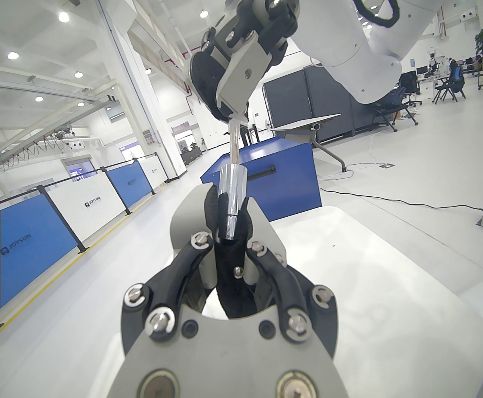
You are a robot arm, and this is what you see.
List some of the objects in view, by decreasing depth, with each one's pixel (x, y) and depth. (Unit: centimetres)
white barrier panel: [151, 166]; 566.8 cm
blue barrier panel: [130, 181]; 454.2 cm
black office chair: [408, 80]; 401.2 cm
dark gray partition: [362, 114]; 360.5 cm
dark gray partition: [287, 96]; 353.3 cm
dark gray partition: [327, 96]; 348.4 cm
black office chair: [391, 104]; 338.0 cm
white barrier panel: [88, 204]; 329.4 cm
white folding table: [303, 131]; 232.8 cm
blue cabinet: [282, 179]; 64.5 cm

